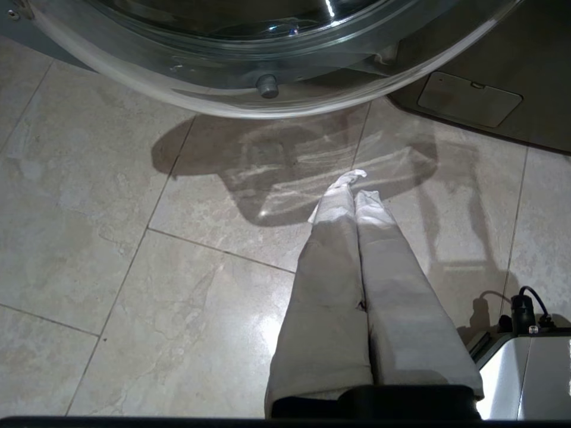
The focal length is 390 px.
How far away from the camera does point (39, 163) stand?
81.7 cm

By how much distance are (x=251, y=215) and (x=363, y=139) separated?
10.96 inches

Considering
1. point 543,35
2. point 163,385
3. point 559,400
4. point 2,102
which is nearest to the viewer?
point 559,400

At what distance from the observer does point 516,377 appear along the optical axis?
0.419m

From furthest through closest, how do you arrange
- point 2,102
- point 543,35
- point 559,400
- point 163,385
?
1. point 2,102
2. point 163,385
3. point 543,35
4. point 559,400

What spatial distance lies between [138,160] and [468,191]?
66.8cm

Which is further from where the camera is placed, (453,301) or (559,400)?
(453,301)

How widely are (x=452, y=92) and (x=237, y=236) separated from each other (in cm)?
48.8

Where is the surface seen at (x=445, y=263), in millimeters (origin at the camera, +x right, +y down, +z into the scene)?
(305, 95, 713)

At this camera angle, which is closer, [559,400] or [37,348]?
[559,400]

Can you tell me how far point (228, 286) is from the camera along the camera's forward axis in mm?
727

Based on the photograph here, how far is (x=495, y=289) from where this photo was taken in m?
0.693

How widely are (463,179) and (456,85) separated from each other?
0.624 ft

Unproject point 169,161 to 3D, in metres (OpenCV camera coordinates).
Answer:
(-0.232, -0.106, 0.803)

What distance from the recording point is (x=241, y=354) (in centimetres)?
69.2

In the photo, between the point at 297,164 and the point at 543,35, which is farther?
the point at 297,164

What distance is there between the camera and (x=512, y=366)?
423 millimetres

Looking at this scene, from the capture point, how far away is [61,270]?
2.475 ft

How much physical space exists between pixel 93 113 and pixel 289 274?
53.1cm

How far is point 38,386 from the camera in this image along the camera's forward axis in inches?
27.57

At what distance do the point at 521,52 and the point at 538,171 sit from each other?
0.300 metres

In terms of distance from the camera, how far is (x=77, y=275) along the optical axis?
2.459 feet

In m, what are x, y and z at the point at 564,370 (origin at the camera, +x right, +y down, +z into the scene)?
(0.324, 0.182, 0.418)
